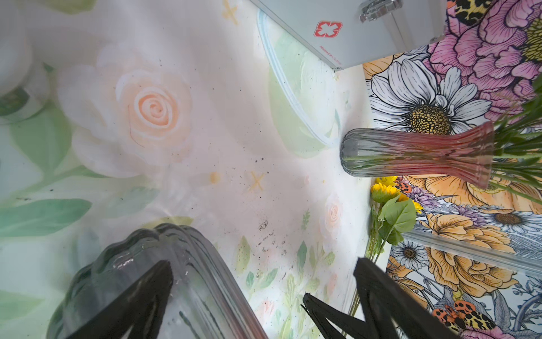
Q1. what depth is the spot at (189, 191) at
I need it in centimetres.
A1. 18.7 centimetres

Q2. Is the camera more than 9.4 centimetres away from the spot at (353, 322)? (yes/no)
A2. yes

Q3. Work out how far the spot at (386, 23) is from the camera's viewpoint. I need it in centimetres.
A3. 24.3 centimetres

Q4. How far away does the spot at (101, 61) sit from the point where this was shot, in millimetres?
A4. 137 millimetres

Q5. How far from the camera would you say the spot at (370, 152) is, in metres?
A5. 0.378 metres

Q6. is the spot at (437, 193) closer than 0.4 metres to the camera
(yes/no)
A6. no

